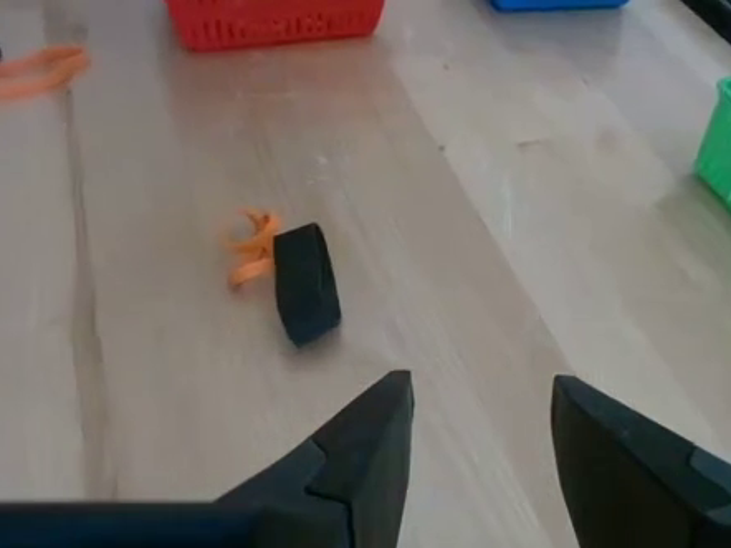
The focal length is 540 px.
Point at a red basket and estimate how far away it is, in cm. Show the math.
Location: (219, 24)
Edge pixels: (174, 25), (376, 25)
Size in the image = 376 - 174 = 202 px
Physical size: about 12.6 cm
Distance = focal length * physical size / size in the image = 540 * 12.6 / 202 = 33.7 cm
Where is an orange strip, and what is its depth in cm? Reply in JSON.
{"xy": [15, 80], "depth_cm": 29.2}
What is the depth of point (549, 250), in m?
0.285
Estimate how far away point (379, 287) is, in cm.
25.5
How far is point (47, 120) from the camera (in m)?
0.282
